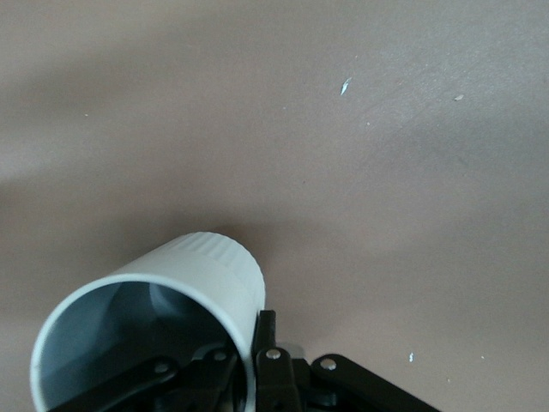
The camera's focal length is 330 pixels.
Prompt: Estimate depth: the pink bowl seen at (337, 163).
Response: Not in this picture

